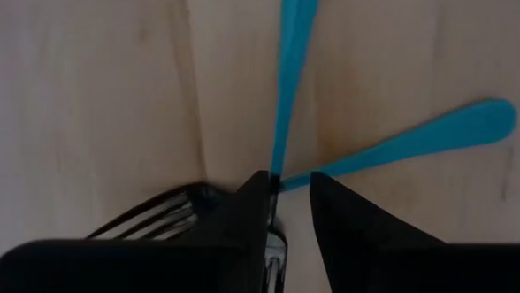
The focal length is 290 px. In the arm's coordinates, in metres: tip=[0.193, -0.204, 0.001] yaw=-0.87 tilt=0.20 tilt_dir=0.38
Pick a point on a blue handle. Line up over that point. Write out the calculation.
Blue handle: pixel (476, 125)
Spot straight below the gripper: (288, 176)
Gap right in the image ~ 0.080 m
Gap up in the image ~ 0.022 m
Image right, in the arm's axes = (cos(yaw), sin(yaw)) = (cos(-0.87), sin(-0.87)) = (0.645, -0.764)
Image up, in the arm's axes = (-sin(yaw), cos(yaw)) = (0.764, 0.645)
Move = gap right * image right + gap up * image up = 0.080 * (0.645, -0.764) + 0.022 * (0.764, 0.645) = (0.068, -0.047) m
New position = tip + move = (0.193, -0.204) + (0.068, -0.047) = (0.261, -0.251) m
Length of the move = sqrt(0.068**2 + (-0.047)**2) = 0.083 m
Lined up to begin with (within 0.02 m)? 0.083 >= 0.02, so no
